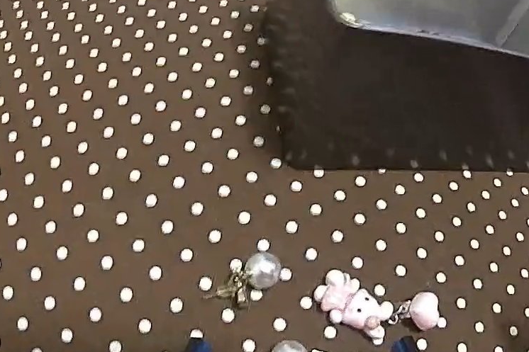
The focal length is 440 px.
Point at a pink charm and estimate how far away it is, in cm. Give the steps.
Location: (344, 299)
Edge pixels: (318, 286), (383, 323)
Span in pixels = sqrt((383 - 318)**2 + (323 - 286)**2) = 75 px
Real span ~ 2.4 cm
Depth = focal length * real span / span in pixels = 440 * 2.4 / 75 = 14.1 cm
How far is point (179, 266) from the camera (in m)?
0.14
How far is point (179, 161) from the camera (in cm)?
15.6
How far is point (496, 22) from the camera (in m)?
0.22
